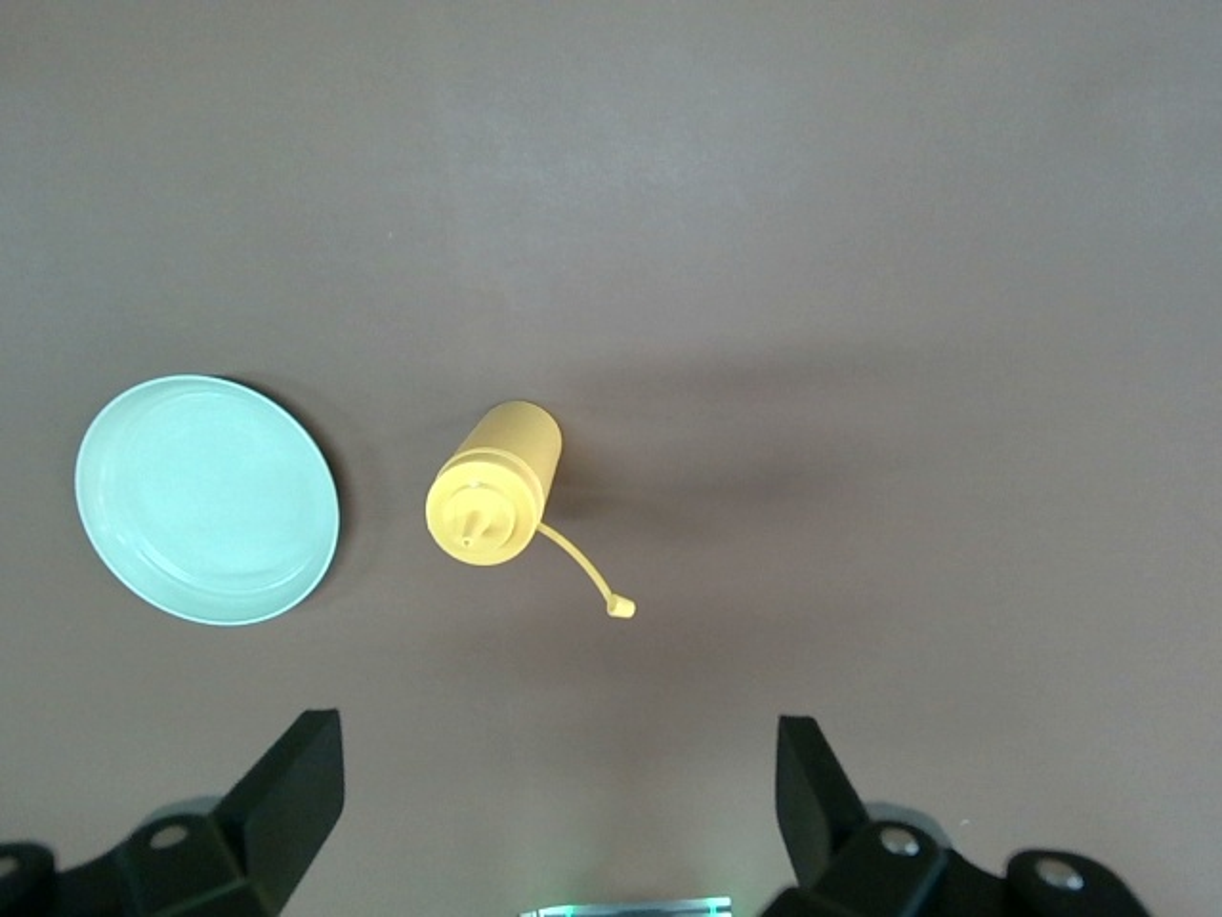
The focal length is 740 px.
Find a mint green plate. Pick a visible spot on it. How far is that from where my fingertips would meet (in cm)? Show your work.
Where the fingertips would meet: at (567, 731), depth ≈ 16.4 cm
Mint green plate: at (205, 488), depth ≈ 56.9 cm
Forward = object depth - fingertip depth = 56.9 - 16.4 = 40.5 cm
Right of the fingertips ≈ -30.8 cm
Down from the fingertips ≈ -4.0 cm
Straight-line distance = sqrt(forward^2 + right^2 + down^2) = sqrt(40.5^2 + (-30.8)^2 + (-4.0)^2) = 51.0 cm
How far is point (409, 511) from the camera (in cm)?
58.0
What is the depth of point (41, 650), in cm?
61.8
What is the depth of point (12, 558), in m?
0.59
